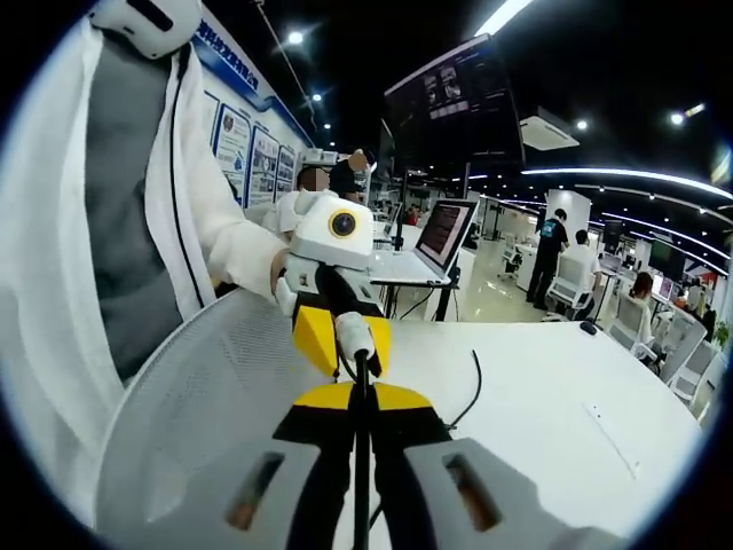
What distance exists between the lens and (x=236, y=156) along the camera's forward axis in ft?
6.539

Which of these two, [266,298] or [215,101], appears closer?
[266,298]

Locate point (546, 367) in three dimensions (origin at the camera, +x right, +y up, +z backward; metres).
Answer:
(0.512, -0.257, -0.509)

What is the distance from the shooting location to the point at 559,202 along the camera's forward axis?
4.395 meters

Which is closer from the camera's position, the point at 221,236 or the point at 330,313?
the point at 330,313

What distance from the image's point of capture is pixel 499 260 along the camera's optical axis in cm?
476.7

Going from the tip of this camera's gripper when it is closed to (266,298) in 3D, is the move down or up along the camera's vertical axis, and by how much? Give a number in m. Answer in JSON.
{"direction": "up", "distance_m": 0.032}

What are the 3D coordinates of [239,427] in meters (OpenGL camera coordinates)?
(-0.135, -0.162, -0.196)

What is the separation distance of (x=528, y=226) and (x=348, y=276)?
6406 millimetres

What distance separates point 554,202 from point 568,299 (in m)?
3.892

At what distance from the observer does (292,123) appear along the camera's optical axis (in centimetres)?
346.2

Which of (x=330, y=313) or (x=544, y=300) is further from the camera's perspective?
(x=544, y=300)

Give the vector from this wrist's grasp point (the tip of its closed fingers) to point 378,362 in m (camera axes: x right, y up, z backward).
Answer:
(0.003, 0.012, -0.009)

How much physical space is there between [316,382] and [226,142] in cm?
231.6

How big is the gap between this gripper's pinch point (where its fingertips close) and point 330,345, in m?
0.034

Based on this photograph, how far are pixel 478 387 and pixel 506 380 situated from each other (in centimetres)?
9.6

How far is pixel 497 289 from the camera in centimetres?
387.6

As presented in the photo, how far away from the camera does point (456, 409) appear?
38.8 cm

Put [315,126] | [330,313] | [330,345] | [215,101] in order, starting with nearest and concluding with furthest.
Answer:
[330,345] → [330,313] → [215,101] → [315,126]

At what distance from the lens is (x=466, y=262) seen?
2.116 meters

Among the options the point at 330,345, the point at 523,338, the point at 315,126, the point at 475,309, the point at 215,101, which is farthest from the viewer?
the point at 315,126

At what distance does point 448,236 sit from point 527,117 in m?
2.853

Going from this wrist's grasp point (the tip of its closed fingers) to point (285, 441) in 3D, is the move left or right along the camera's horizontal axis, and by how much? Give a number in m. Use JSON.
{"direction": "left", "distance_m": 0.028}

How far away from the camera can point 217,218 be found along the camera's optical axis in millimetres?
296

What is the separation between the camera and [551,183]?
445.5 cm

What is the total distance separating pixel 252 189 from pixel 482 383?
2.918 metres

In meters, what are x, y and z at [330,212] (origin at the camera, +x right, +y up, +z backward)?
(-0.033, 0.058, -0.214)
